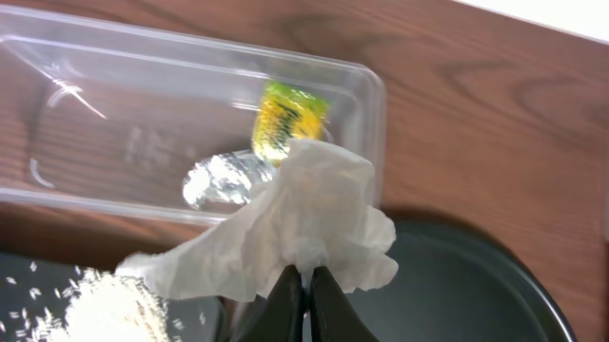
[request] what depth is the shiny yellow-green wrapper seen at x=288, y=120 at
Answer in cm. Answer in a sentence.
[reply] I'd estimate 28.2 cm.
[request] What's the range from the camera to pixel x=396, y=28 (cm)? Tell me briefly.
[reply] Roughly 36.3 cm.
[request] What depth would a depth sensor at the camera report for the table seen at x=477, y=85 (cm)? Answer in a sentence.
[reply] Its depth is about 36.2 cm.
[request] depth from camera for pixel x=528, y=291
Answer in cm. Answer in a sentence.
[reply] That's 31.2 cm.
[request] does pixel x=403, y=138 exceed 14 cm in distance from the camera
(yes/no)
[reply] Yes.
[request] Which one is more in the foreground, pixel x=571, y=44 or pixel x=40, y=199? Answer in a sentence.
[reply] Pixel x=40, y=199 is closer to the camera.
